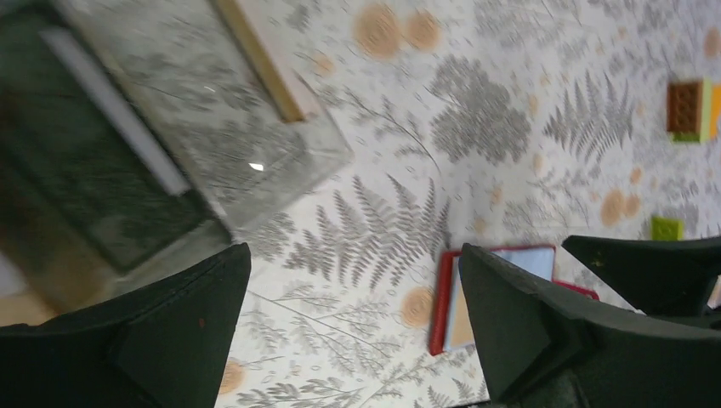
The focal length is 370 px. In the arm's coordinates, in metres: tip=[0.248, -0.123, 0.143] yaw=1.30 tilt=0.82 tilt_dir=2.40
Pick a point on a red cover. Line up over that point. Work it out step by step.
Red cover: pixel (444, 285)
Where the gripper would land: (279, 206)
Error right in the image ≈ 0.151 m
Error up in the image ≈ -0.084 m
Image right, in the arm's axes = (cos(yaw), sin(yaw)) = (cos(1.30), sin(1.30)) = (0.267, 0.964)
Image up, in the arm's axes = (-sin(yaw), cos(yaw)) = (-0.964, 0.267)
Move = error right * image right + error up * image up = 0.151 * (0.267, 0.964) + (-0.084) * (-0.964, 0.267) = (0.121, 0.123) m
Target = tip + move = (0.248, -0.123) + (0.121, 0.123) = (0.369, 0.000) m
Distance to move = sqrt(0.121^2 + 0.123^2) = 0.173 m
Lined up before the move (within 0.02 m)? 0.173 >= 0.02, so no
